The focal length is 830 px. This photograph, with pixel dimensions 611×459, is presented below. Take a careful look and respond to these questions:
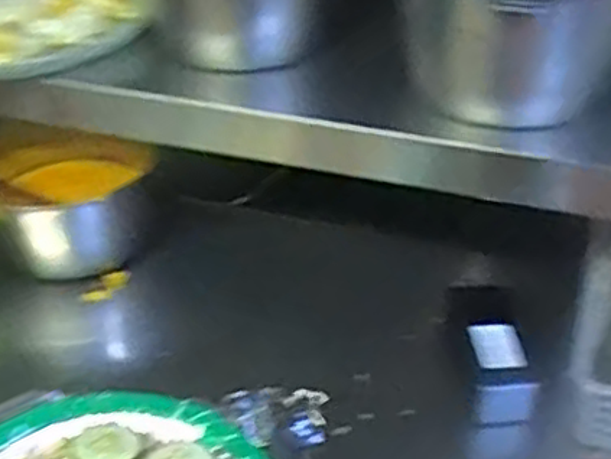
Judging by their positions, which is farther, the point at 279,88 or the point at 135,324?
the point at 135,324

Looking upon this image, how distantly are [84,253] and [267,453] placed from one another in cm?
37.6

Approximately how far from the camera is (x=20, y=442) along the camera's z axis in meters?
0.592

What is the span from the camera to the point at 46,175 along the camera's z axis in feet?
3.147

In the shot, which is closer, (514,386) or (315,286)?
(514,386)

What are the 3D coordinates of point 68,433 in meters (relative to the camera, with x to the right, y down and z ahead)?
(-0.172, 0.149, 0.606)

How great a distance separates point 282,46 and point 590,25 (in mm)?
212

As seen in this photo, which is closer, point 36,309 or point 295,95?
point 295,95

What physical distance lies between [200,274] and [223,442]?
31.7cm

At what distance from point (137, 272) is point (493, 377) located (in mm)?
388

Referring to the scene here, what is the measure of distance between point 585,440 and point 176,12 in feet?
1.548

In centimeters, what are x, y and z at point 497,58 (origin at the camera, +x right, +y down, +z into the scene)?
(12.2, -10.9, 52.8)

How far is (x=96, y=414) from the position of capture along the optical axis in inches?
24.13

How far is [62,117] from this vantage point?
61.2 cm

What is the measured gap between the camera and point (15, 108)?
604 millimetres

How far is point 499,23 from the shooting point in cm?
51.2

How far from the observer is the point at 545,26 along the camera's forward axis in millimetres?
507

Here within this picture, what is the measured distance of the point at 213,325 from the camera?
0.848m

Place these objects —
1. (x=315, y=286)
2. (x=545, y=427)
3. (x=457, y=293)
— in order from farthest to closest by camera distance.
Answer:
(x=315, y=286) → (x=457, y=293) → (x=545, y=427)

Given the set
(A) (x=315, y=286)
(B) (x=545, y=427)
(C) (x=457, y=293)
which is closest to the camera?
(B) (x=545, y=427)

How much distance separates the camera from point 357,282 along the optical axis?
881mm

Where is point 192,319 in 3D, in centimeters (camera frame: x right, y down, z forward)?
(-11.5, 9.2, 85.3)

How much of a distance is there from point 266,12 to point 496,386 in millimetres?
365
